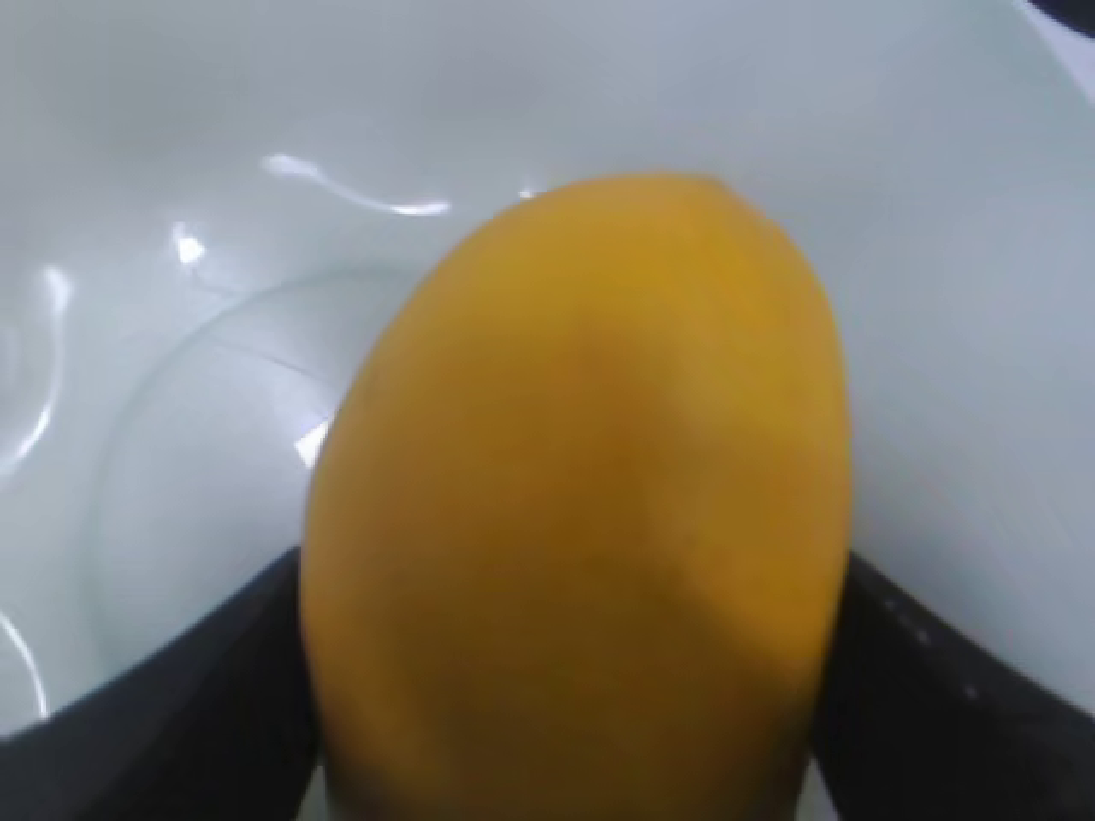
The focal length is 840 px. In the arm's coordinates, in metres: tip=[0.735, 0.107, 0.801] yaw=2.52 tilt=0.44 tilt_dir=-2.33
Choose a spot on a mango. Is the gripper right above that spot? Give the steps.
Mango: pixel (580, 478)
Spot straight below the gripper: (563, 602)
Error right in the picture ~ -0.001 m
Error up in the picture ~ 0.019 m
Picture right, in the arm's axes = (cos(yaw), sin(yaw)) = (cos(2.52), sin(2.52)) = (-0.813, 0.582)
Picture up, in the arm's axes = (-sin(yaw), cos(yaw)) = (-0.582, -0.813)
Move = error right * picture right + error up * picture up = -0.001 * (-0.813, 0.582) + 0.019 * (-0.582, -0.813) = (-0.010, -0.016) m
Target = tip + move = (0.735, 0.107) + (-0.010, -0.016) = (0.725, 0.091) m
Length of the move = sqrt((-0.010)**2 + (-0.016)**2) = 0.019 m
Lined up (within 0.02 m)? 0.019 < 0.02, so yes
